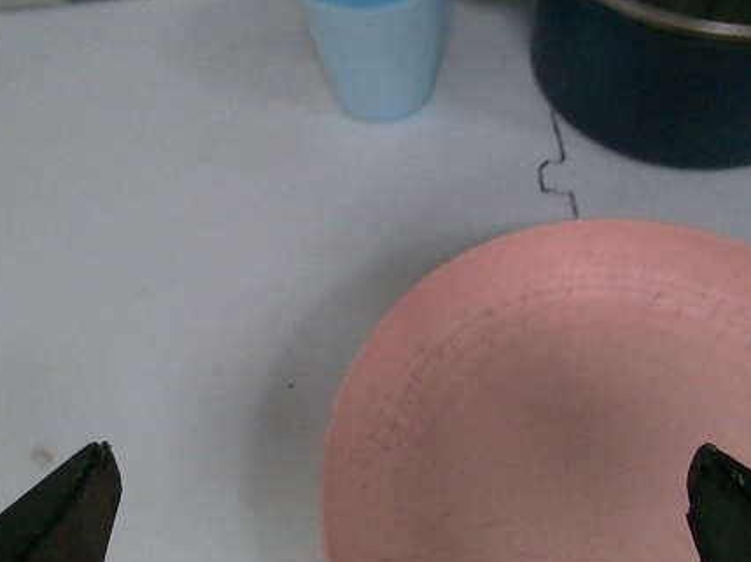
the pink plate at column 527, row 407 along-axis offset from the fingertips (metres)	0.152
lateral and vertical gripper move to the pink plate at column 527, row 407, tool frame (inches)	right: 3.0 and down: 4.5
